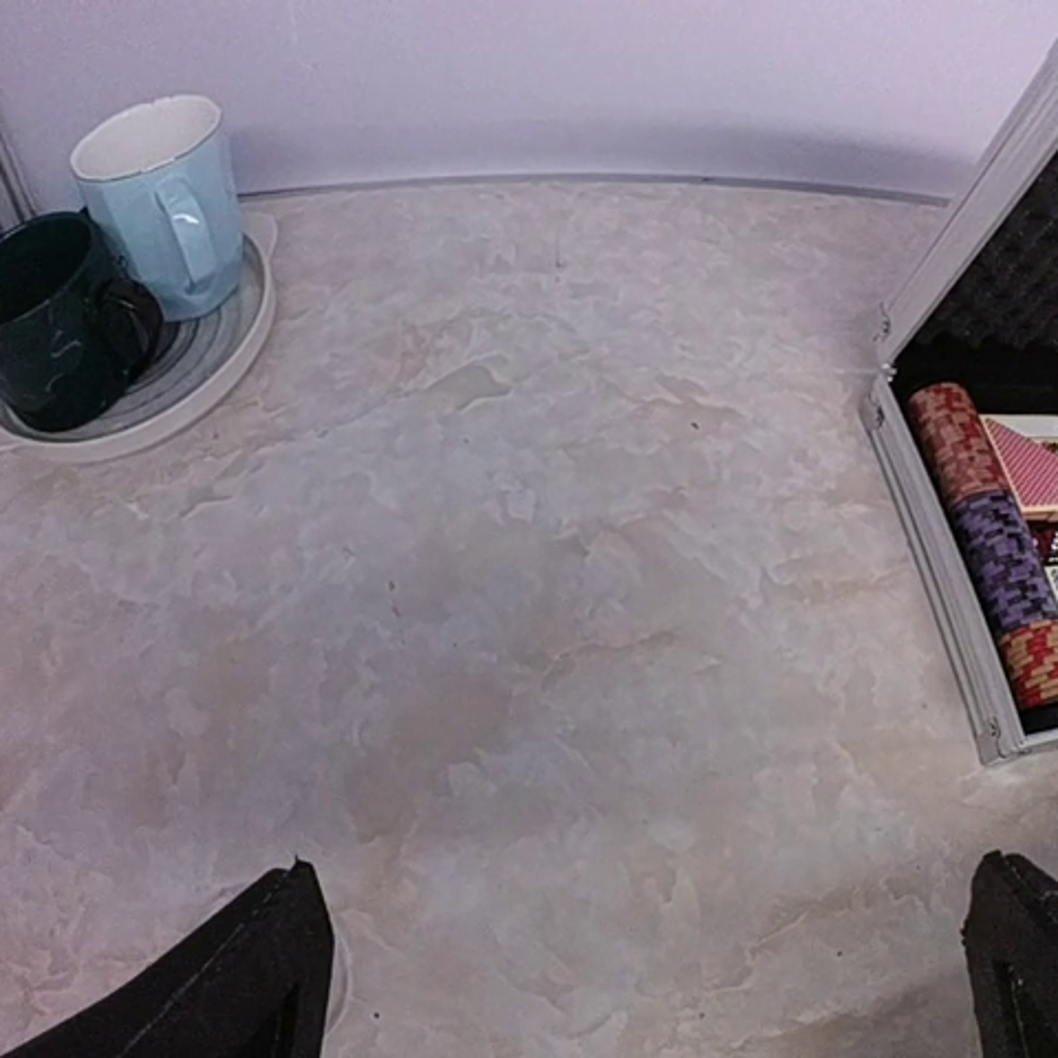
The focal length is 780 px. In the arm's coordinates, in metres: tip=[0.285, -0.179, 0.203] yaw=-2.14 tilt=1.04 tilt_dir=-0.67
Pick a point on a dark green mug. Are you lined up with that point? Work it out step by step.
Dark green mug: pixel (51, 320)
Where the gripper would land if lowered straight down: (559, 958)
Offset right in the picture ≈ -0.252 m
Offset up in the picture ≈ 0.228 m
Picture right, in the arm's axes = (cos(yaw), sin(yaw)) = (cos(-2.14), sin(-2.14)) = (-0.539, -0.842)
Picture up, in the arm's axes = (-sin(yaw), cos(yaw)) = (0.842, -0.539)
Move = offset right · picture right + offset up · picture up = -0.252 · (-0.539, -0.842) + 0.228 · (0.842, -0.539) = (0.328, 0.089) m
New position = tip + move = (0.285, -0.179) + (0.328, 0.089) = (0.613, -0.090) m
Distance to move = √(0.328² + 0.089²) = 0.340 m
Lined up (within 0.02 m)? 0.340 ≥ 0.02, so no
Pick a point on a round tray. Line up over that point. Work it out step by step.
Round tray: pixel (208, 351)
Where the gripper would land if lowered straight down: (559, 958)
Offset right in the picture ≈ -0.203 m
Offset up in the picture ≈ 0.278 m
Picture right, in the arm's axes = (cos(yaw), sin(yaw)) = (cos(-2.14), sin(-2.14)) = (-0.539, -0.842)
Picture up, in the arm's axes = (-sin(yaw), cos(yaw)) = (0.842, -0.539)
Move = offset right · picture right + offset up · picture up = -0.203 · (-0.539, -0.842) + 0.278 · (0.842, -0.539) = (0.343, 0.021) m
New position = tip + move = (0.285, -0.179) + (0.343, 0.021) = (0.628, -0.158) m
Distance to move = √(0.343² + 0.021²) = 0.344 m
Lined up before moving (within 0.02 m)? 0.344 ≥ 0.02, so no
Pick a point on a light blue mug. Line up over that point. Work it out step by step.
Light blue mug: pixel (155, 177)
Where the gripper would land if lowered straight down: (559, 958)
Offset right in the picture ≈ -0.210 m
Offset up in the picture ≈ 0.289 m
Picture right, in the arm's axes = (cos(yaw), sin(yaw)) = (cos(-2.14), sin(-2.14)) = (-0.539, -0.842)
Picture up, in the arm's axes = (-sin(yaw), cos(yaw)) = (0.842, -0.539)
Move = offset right · picture right + offset up · picture up = -0.210 · (-0.539, -0.842) + 0.289 · (0.842, -0.539) = (0.357, 0.021) m
New position = tip + move = (0.285, -0.179) + (0.357, 0.021) = (0.642, -0.158) m
Distance to move = √(0.357² + 0.021²) = 0.358 m
Lined up before moving (within 0.02 m)? 0.358 ≥ 0.02, so no
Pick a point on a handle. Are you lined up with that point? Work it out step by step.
Handle: pixel (188, 230)
Where the gripper would land if lowered straight down: (559, 958)
Offset right in the picture ≈ -0.192 m
Offset up in the picture ≈ 0.277 m
Picture right, in the arm's axes = (cos(yaw), sin(yaw)) = (cos(-2.14), sin(-2.14)) = (-0.539, -0.842)
Picture up, in the arm's axes = (-sin(yaw), cos(yaw)) = (0.842, -0.539)
Move = offset right · picture right + offset up · picture up = -0.192 · (-0.539, -0.842) + 0.277 · (0.842, -0.539) = (0.337, 0.012) m
New position = tip + move = (0.285, -0.179) + (0.337, 0.012) = (0.622, -0.167) m
Distance to move = √(0.337² + 0.012²) = 0.337 m
Lined up (within 0.02 m)? 0.337 ≥ 0.02, so no
